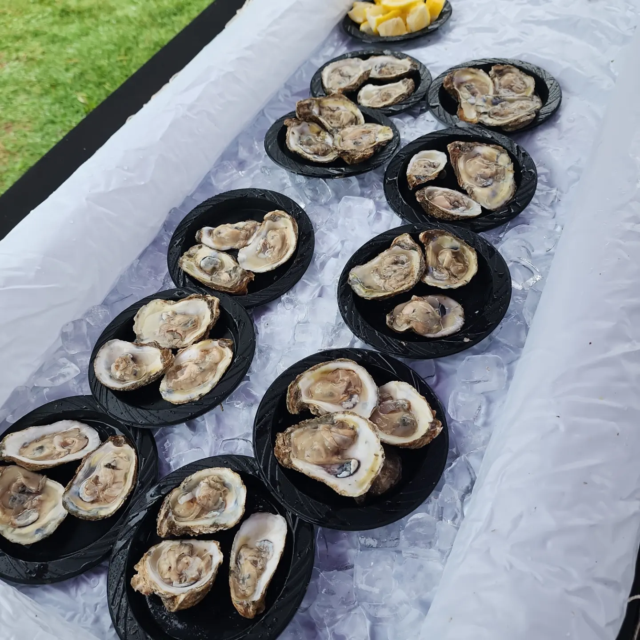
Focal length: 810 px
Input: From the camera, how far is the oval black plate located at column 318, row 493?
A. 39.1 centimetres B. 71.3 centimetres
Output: B. 71.3 centimetres
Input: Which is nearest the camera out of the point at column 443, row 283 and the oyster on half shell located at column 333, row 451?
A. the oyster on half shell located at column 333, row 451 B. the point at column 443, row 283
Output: A. the oyster on half shell located at column 333, row 451
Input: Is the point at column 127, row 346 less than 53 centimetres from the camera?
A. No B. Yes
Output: A. No
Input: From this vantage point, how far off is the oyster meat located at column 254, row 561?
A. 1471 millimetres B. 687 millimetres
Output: B. 687 millimetres
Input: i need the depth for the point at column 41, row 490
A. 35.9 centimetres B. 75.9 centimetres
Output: B. 75.9 centimetres
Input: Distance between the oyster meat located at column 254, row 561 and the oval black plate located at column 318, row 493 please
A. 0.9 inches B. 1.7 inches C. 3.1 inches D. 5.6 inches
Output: C. 3.1 inches
